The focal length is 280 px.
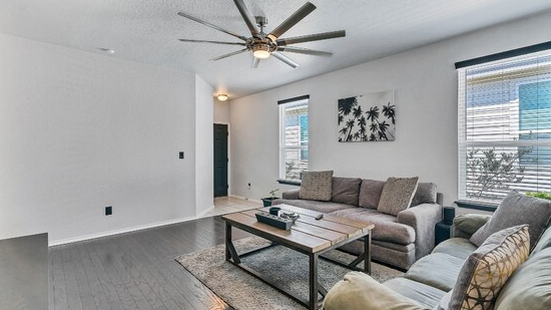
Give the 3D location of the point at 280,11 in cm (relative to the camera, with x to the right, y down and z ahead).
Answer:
(5, -139, 269)

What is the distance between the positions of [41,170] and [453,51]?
5429 mm

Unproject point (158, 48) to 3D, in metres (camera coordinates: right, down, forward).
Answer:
(-1.57, -1.43, 3.80)

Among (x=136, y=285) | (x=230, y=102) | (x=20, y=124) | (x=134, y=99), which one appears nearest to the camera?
(x=136, y=285)

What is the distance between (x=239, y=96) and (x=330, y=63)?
3.10 m

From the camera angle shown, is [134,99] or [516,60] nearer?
[516,60]

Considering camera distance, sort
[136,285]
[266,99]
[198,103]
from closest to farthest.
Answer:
[136,285], [198,103], [266,99]

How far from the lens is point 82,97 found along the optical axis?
157 inches

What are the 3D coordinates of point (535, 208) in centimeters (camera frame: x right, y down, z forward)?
(181, 37, 188)

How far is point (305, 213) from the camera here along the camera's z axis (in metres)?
3.12

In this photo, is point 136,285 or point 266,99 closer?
point 136,285

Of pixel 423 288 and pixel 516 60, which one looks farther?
pixel 516 60

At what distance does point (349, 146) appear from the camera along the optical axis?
181 inches

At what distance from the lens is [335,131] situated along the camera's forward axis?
15.8 ft

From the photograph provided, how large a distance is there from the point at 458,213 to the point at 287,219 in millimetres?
2267

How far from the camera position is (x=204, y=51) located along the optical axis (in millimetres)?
3900

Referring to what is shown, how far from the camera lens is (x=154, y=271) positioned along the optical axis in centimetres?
289

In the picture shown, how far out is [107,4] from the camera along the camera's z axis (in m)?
2.65

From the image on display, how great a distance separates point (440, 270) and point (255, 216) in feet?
5.53

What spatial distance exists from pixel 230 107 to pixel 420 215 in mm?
5546

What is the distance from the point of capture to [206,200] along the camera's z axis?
564 cm

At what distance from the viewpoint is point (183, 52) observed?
155 inches

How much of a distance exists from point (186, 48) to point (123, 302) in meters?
3.01
